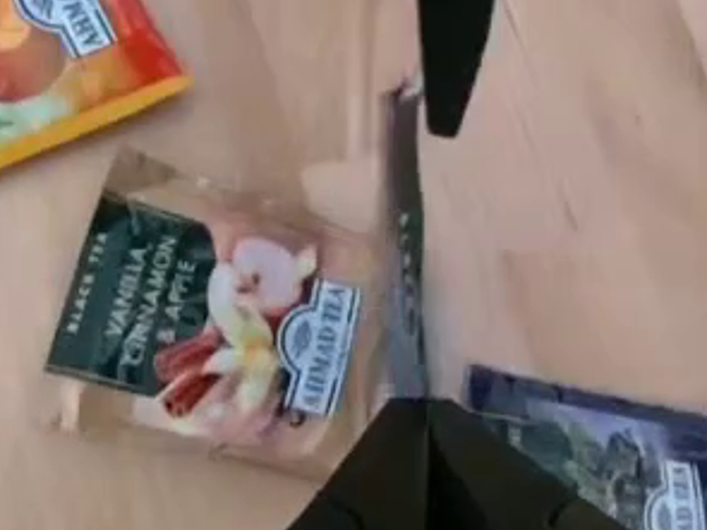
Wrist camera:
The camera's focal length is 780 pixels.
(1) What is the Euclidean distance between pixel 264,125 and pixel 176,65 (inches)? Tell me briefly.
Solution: Going straight from pixel 264,125 to pixel 176,65 covers 1.0 inches.
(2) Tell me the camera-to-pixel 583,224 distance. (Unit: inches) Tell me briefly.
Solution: Seen from the camera, pixel 583,224 lies at a depth of 8.7 inches.
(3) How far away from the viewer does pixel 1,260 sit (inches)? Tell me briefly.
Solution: The distance between the lens and pixel 1,260 is 6.8 inches.
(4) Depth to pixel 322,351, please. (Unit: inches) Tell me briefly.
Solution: The estimated depth of pixel 322,351 from the camera is 7.3 inches.
